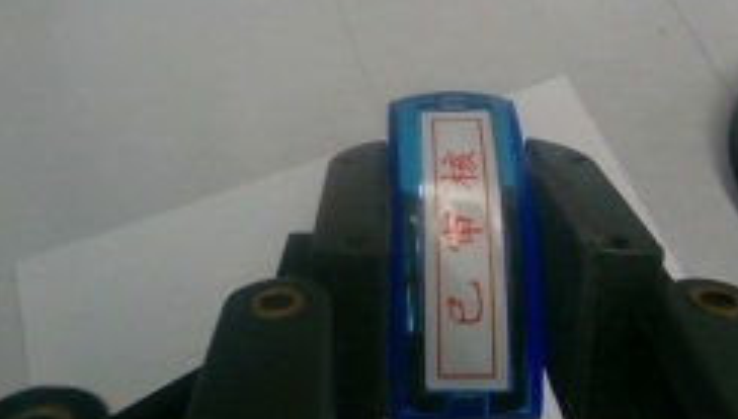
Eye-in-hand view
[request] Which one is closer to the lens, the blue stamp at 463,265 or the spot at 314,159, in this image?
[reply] The blue stamp at 463,265
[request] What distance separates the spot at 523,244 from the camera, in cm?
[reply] 8.7cm
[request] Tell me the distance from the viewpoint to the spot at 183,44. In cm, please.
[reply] 18.8cm
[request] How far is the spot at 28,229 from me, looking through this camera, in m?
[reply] 0.169m
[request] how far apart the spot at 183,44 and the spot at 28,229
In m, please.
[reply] 0.064m
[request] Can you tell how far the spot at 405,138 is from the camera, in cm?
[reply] 9.2cm
